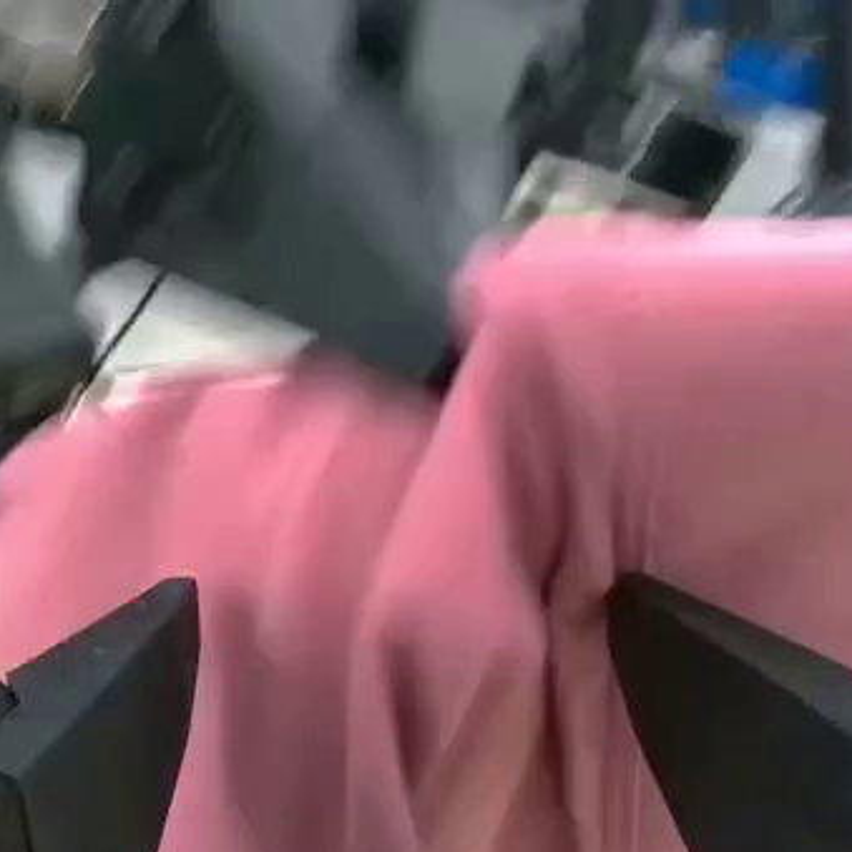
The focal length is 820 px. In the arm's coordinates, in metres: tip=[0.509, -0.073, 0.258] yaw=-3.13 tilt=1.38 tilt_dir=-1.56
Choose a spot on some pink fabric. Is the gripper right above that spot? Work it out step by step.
Pink fabric: pixel (524, 554)
Where the gripper would land: (401, 602)
Gap right in the picture: about 0.013 m
Gap up in the picture: about -0.008 m (measured in the arm's xy plane; from this camera angle, the point appears above the landing spot)
Picture right, in the arm's axes = (cos(yaw), sin(yaw)) = (cos(-3.13), sin(-3.13)) = (-1.000, -0.012)
Picture up, in the arm's axes = (-sin(yaw), cos(yaw)) = (0.012, -1.000)
Move = gap right * picture right + gap up * picture up = 0.013 * (-1.000, -0.012) + (-0.008) * (0.012, -1.000) = (-0.013, 0.008) m
Goal = tip + move = (0.509, -0.073) + (-0.013, 0.008) = (0.496, -0.065) m
Distance to move = sqrt((-0.013)^2 + 0.008^2) = 0.015 m
Lined up (within 0.02 m)? 0.015 < 0.02, so yes
